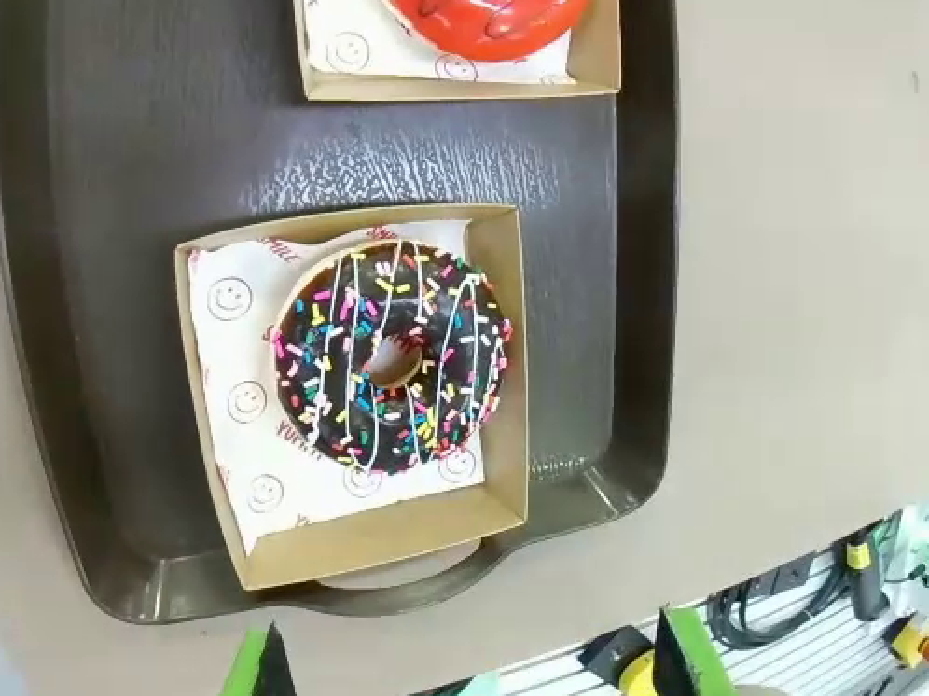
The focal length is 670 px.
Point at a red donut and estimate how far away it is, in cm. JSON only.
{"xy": [485, 13], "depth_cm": 22.1}
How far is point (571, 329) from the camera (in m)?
0.324
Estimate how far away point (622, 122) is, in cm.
29.6
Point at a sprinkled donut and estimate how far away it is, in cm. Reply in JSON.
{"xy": [390, 336], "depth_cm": 25.7}
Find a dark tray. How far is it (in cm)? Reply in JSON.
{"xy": [153, 122], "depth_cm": 22.2}
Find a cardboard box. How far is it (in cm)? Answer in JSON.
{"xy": [418, 527], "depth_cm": 30.2}
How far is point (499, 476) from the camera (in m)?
0.312
